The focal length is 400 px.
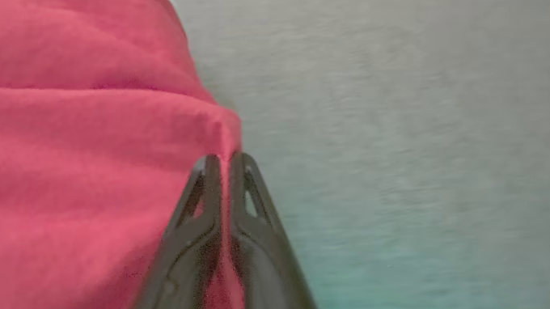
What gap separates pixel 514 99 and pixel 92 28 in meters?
0.159

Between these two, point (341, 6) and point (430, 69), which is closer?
point (430, 69)

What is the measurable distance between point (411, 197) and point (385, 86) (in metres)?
0.049

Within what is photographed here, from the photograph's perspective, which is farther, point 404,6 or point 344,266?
point 404,6

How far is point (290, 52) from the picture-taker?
172mm

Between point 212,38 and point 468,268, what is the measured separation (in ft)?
0.429

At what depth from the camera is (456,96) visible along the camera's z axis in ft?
0.533

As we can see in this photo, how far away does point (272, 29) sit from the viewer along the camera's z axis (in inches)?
7.16

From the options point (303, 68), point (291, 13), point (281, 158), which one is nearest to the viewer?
point (281, 158)

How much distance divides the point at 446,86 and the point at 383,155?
0.046 metres

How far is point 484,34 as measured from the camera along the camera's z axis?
187 millimetres

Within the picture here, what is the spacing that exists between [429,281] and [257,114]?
7.7cm

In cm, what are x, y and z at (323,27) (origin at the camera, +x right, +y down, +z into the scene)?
(2.2, -5.8, 18.4)

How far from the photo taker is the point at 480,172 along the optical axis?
0.143 m

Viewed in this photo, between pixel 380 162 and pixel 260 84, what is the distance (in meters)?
0.054

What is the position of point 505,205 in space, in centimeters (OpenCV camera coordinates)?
(7.3, 1.6, 13.7)

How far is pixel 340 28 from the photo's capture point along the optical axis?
0.184 meters

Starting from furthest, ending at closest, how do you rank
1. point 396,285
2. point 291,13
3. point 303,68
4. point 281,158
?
point 291,13, point 303,68, point 281,158, point 396,285

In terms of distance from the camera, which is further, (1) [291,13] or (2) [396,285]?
(1) [291,13]

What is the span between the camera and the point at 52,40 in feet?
0.401

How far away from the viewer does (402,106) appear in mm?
157

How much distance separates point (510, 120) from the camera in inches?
6.20

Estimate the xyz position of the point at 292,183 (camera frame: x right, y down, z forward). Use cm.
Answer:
(0.5, 0.9, 13.5)
